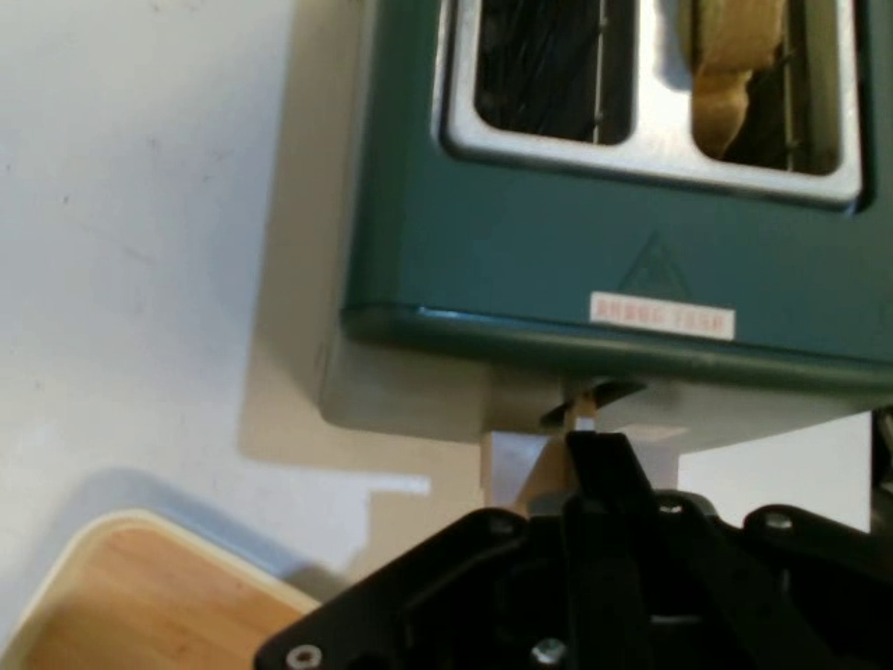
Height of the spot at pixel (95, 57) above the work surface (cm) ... 0.0
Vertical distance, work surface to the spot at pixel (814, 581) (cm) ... 19.0
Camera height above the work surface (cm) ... 31.4
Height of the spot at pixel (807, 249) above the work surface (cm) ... 15.7
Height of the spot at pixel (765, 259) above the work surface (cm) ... 15.7
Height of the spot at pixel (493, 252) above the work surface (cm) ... 15.6
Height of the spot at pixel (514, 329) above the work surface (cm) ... 15.4
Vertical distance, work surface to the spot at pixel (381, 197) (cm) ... 15.3
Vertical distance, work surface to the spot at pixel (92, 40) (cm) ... 0.0
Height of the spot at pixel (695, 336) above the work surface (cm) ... 15.6
